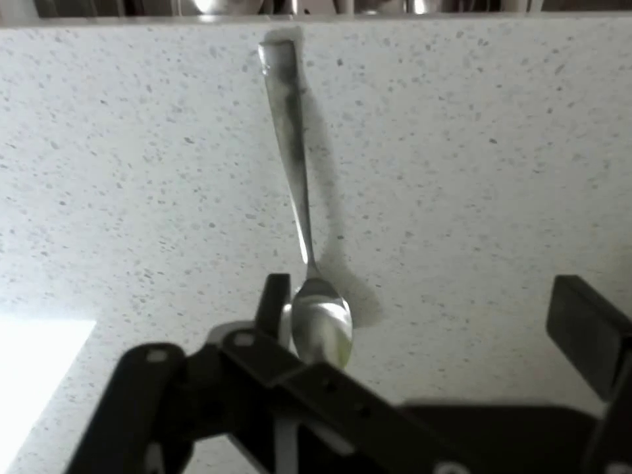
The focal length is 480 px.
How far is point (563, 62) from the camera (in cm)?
23.9
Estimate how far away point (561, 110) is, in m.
0.251
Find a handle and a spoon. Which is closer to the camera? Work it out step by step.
Handle: pixel (278, 56), depth ≈ 23.5 cm
Spoon: pixel (321, 318), depth ≈ 28.9 cm
Comparison: 23.5 < 28.9
Answer: handle
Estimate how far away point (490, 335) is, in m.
0.327
